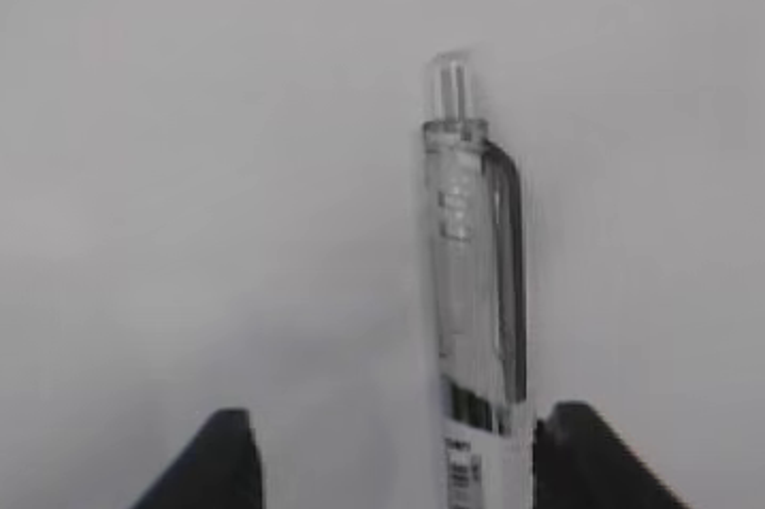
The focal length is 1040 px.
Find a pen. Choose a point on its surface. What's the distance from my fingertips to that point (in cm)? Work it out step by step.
Where the fingertips would meet: pixel (394, 436), depth ~ 12.1 cm
Pen: pixel (474, 214), depth ~ 18.1 cm
Ahead = object depth - fingertip depth = 18.1 - 12.1 = 6.0 cm
Right of the fingertips ~ 1.3 cm
Down from the fingertips ~ -2.6 cm
Distance = sqrt(ahead**2 + right**2 + down**2) = sqrt(6.0**2 + 1.3**2 + (-2.6)**2) = 6.7 cm
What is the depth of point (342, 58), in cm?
18.3
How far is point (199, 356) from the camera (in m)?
0.184
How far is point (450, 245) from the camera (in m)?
0.181
